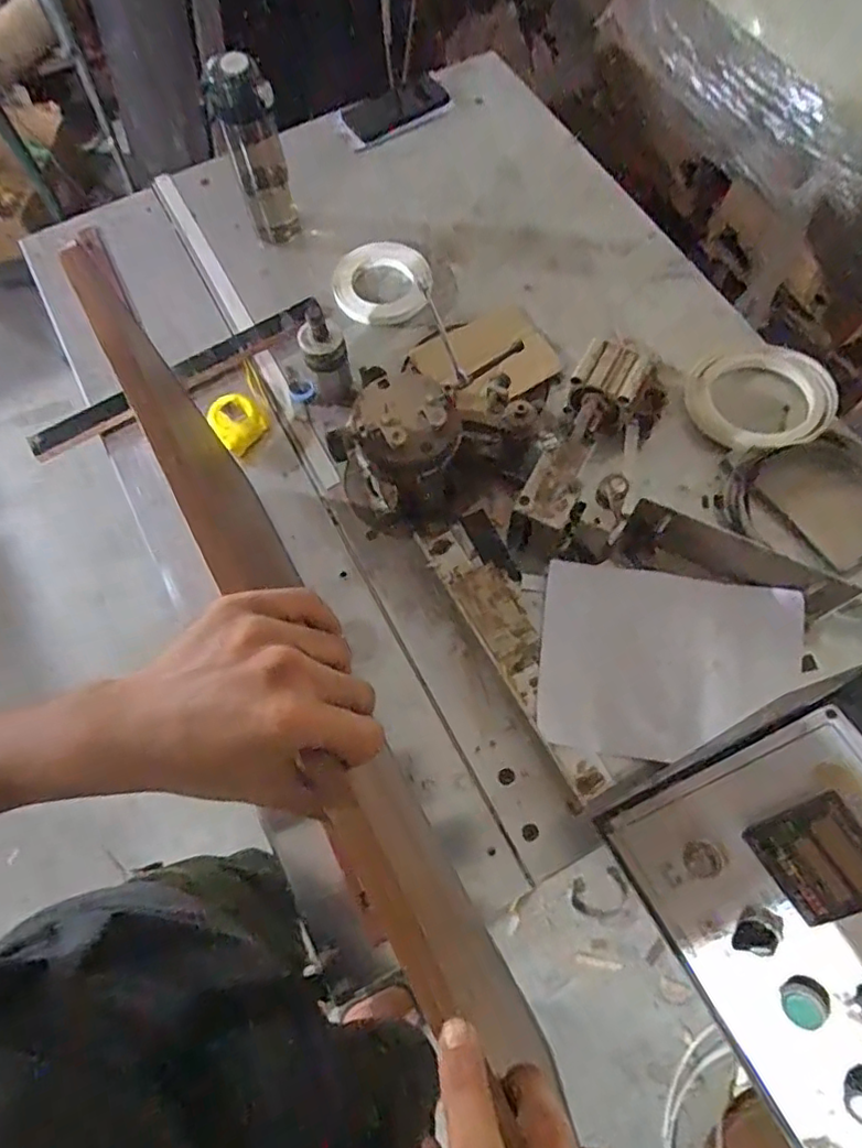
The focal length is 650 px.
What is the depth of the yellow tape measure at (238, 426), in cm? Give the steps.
Edge pixels: (215, 399), (258, 443)
True size ≈ 7.9 cm
Apparent size = √((258 − 215)² + (443 − 399)²) = 62 px
Distance from the camera = focal length × true size / apparent size = 650 × 7.9 / 62 = 82.8 cm
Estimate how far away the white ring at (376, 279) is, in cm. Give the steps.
Edge pixels: (332, 284), (433, 284)
True size ≈ 14.7 cm
Apparent size = 433 − 332 = 101 px
Distance from the camera = focal length × true size / apparent size = 650 × 14.7 / 101 = 94.6 cm
